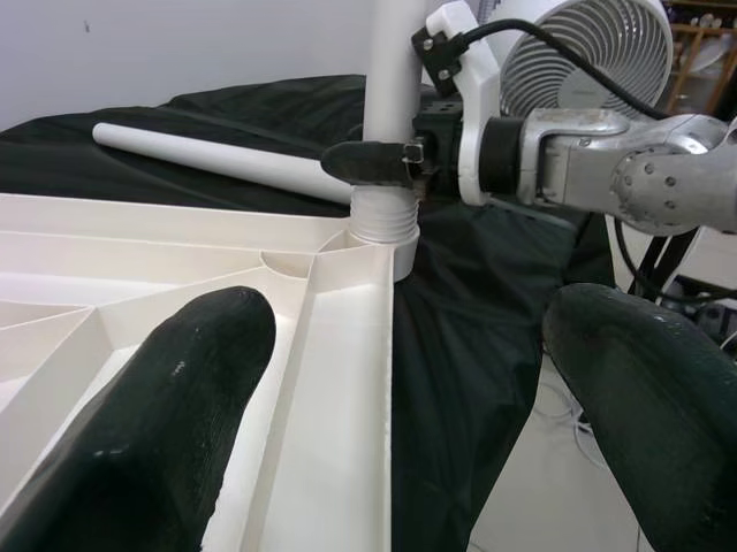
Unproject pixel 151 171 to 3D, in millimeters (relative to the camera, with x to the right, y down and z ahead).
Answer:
(-222, -106, 456)

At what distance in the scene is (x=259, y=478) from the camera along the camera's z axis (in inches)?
7.36

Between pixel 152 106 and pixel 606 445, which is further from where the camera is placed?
pixel 152 106

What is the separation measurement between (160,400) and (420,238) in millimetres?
382

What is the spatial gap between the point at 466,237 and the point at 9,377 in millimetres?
352

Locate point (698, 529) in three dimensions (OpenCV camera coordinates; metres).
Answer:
(0.043, 0.034, 0.063)

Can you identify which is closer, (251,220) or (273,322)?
(273,322)

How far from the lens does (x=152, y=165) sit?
1.534 ft

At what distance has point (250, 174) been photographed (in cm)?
45.3

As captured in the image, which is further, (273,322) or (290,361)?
(290,361)

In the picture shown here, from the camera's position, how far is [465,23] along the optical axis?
0.260 metres

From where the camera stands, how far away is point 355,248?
1.076 ft

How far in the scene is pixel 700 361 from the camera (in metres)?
0.065

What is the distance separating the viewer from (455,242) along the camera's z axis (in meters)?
0.431

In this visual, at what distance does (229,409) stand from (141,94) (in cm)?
64.6

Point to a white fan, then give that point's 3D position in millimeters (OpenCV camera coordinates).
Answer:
(593, 47), at (230, -245, 487)

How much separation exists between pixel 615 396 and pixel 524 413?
0.760 ft

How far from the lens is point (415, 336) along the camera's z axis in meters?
0.320
